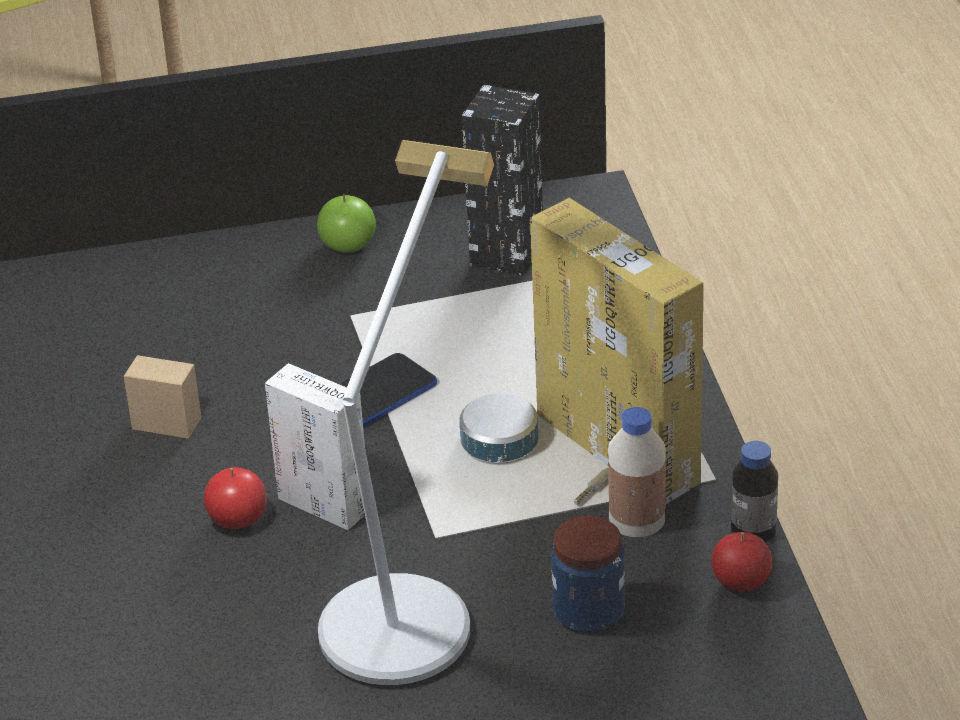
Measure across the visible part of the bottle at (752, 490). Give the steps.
Physical span ≈ 4.7 cm
Edge pixels: (732, 490), (777, 491)
Span in pixels = √((777 - 732)² + (491 - 490)²) = 45 px
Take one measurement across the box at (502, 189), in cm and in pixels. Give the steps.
Physical span ≈ 22.3 cm
Edge pixels: (500, 88), (505, 271)
Span in pixels = √((505 - 500)² + (271 - 88)²) = 183 px
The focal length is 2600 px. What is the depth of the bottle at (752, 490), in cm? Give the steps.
Depth = focal length · physical span / span in pixels = 2600 · 4.7 / 45 = 271.6 cm
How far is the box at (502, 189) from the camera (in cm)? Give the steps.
Depth = focal length · physical span / span in pixels = 2600 · 22.3 / 183 = 316.8 cm
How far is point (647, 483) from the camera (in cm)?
266.4
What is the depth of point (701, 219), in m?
4.412
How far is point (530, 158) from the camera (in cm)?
301.4
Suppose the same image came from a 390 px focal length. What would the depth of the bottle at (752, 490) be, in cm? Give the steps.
Depth = focal length · physical span / span in pixels = 390 · 4.7 / 45 = 40.7 cm
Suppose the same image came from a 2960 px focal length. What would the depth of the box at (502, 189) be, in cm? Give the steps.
Depth = focal length · physical span / span in pixels = 2960 · 22.3 / 183 = 360.7 cm
